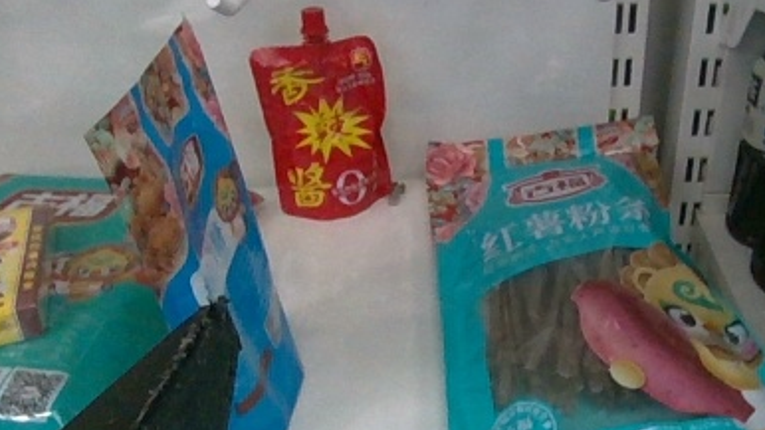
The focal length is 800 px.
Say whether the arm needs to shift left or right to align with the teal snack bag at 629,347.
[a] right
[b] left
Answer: a
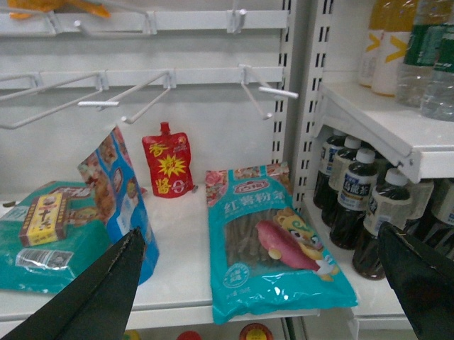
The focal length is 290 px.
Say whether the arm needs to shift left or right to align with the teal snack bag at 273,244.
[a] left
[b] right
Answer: b
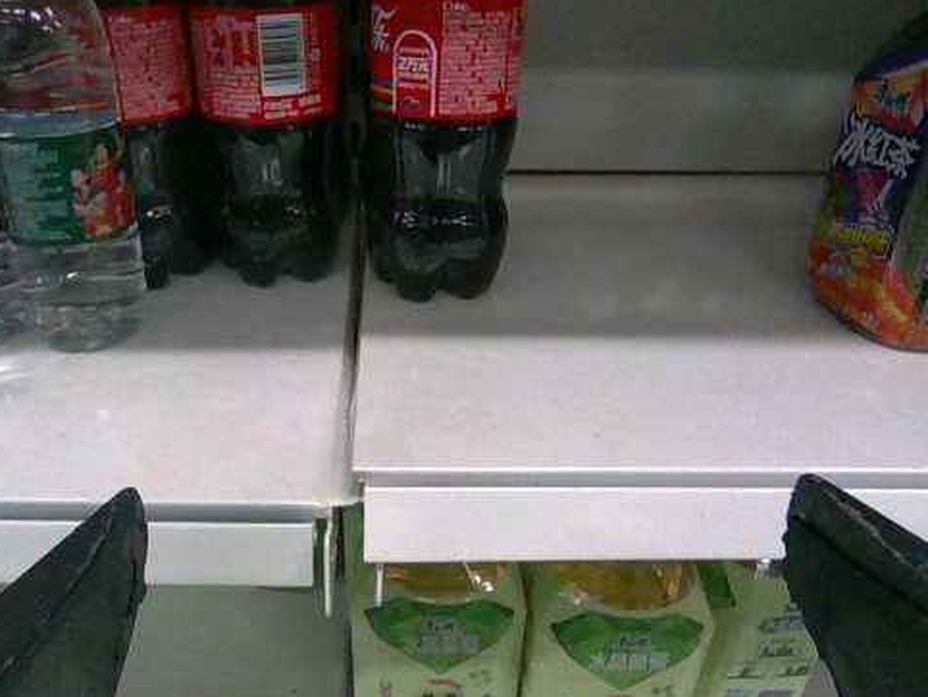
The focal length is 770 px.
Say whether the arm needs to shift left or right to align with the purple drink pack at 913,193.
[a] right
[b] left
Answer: a
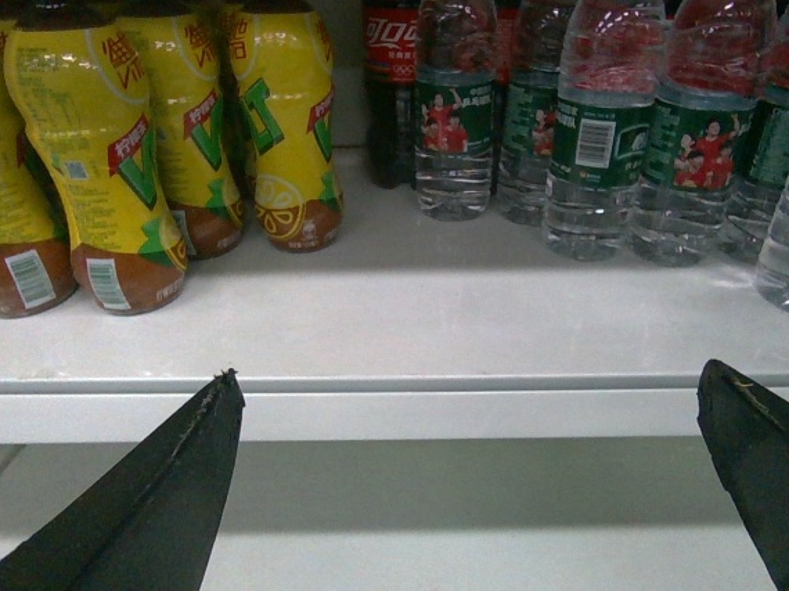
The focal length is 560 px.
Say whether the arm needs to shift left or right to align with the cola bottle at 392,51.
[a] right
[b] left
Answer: b
